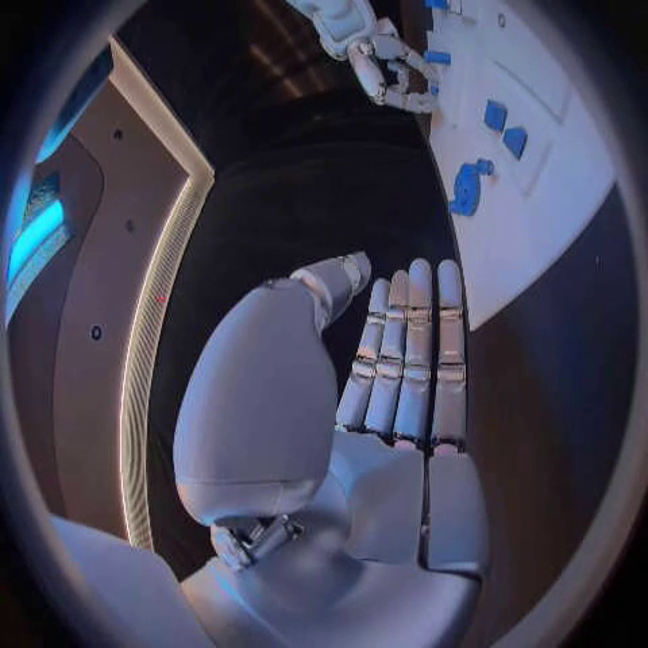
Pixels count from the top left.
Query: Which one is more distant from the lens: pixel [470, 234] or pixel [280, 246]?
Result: pixel [280, 246]
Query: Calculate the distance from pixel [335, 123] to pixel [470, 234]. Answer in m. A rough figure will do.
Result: 1.32 metres
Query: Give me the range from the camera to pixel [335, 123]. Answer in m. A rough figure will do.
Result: 1.01 metres
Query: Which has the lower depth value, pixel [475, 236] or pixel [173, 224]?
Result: pixel [475, 236]
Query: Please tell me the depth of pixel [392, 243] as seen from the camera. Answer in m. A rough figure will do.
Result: 0.71 metres
